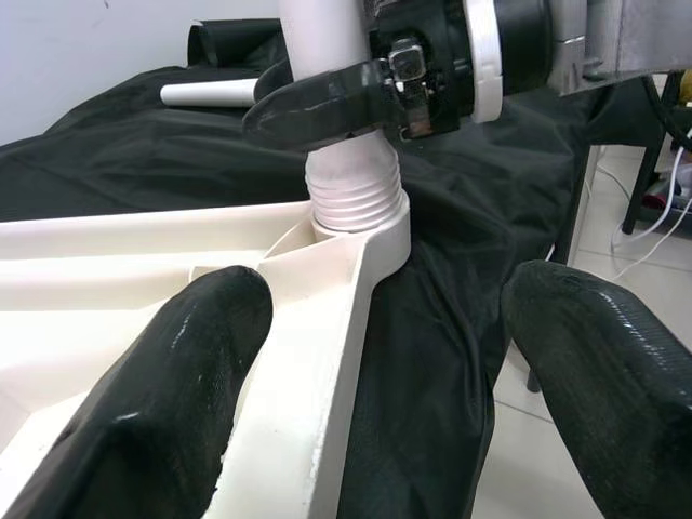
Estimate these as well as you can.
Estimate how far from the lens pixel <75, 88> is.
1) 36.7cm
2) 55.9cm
2
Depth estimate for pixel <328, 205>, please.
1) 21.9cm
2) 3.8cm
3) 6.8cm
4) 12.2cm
1
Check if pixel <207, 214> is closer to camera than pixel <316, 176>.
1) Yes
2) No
2
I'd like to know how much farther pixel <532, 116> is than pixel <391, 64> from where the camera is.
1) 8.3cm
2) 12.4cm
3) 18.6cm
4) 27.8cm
3
